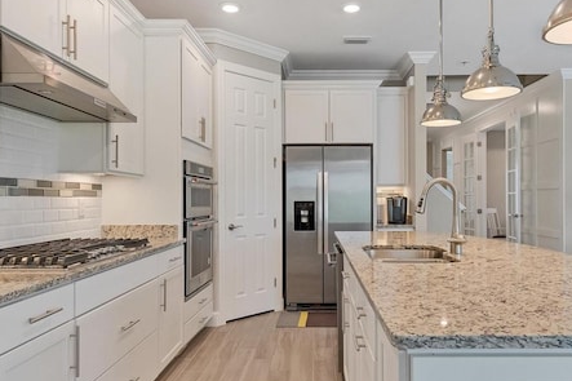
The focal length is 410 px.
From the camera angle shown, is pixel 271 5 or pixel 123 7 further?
pixel 271 5

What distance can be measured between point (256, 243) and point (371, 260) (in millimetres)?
2473

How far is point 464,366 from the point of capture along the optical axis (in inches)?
32.5

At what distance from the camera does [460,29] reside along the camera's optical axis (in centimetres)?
380

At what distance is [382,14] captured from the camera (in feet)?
11.6

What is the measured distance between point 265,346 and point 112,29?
251cm

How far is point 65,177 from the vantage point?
276 cm

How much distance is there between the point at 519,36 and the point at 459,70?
1.15 metres

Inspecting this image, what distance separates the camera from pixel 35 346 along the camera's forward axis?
1.51 metres

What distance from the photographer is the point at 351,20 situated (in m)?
3.66

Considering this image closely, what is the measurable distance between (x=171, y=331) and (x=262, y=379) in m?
0.68

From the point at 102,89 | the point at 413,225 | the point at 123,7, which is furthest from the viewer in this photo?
the point at 413,225

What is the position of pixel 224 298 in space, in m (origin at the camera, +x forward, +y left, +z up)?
(3.86, 0.56, -1.01)

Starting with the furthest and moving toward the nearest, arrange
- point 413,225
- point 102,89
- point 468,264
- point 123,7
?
point 413,225 > point 123,7 > point 102,89 > point 468,264

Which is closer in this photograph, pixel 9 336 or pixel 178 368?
pixel 9 336

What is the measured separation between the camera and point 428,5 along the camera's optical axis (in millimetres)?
3340

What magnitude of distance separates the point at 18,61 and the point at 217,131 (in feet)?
7.06

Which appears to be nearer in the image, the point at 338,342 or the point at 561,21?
the point at 561,21

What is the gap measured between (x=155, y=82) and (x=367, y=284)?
97.8 inches

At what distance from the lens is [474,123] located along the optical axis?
7.63 meters

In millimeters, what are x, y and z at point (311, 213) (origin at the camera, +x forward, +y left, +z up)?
(4422, -289, -253)

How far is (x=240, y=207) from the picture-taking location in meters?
4.05

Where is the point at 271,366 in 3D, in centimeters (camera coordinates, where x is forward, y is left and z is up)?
(291, 9, -124)
